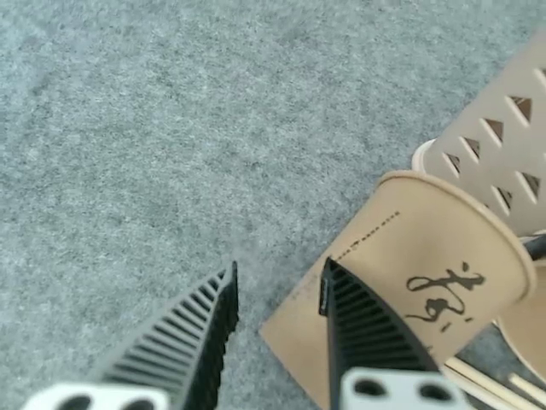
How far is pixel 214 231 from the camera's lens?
18.5cm

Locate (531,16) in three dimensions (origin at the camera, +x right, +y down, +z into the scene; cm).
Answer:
(19.5, -13.4, 28.0)

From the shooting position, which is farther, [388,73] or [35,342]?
[388,73]

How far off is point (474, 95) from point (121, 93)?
21.4 cm

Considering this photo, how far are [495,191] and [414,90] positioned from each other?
9.2cm

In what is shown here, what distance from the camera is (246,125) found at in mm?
211

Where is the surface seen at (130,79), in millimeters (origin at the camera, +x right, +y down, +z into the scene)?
(-70, -64, 205)

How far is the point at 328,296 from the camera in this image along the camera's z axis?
0.374 feet

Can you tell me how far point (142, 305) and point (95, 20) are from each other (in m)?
0.15

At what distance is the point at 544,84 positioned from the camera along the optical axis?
5.32 inches

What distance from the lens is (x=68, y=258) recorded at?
16.9 cm

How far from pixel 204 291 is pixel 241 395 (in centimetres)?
7.7

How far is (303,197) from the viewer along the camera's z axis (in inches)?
7.88

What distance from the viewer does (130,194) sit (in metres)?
0.18

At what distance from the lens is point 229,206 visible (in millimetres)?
191

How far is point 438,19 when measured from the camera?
265mm

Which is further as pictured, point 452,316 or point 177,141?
point 177,141

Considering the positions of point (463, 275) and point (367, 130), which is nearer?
point (463, 275)

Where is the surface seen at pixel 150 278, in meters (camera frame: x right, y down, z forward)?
(-0.050, 0.035, 0.172)

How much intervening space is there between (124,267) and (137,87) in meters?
0.10

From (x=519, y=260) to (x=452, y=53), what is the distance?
18.1 centimetres
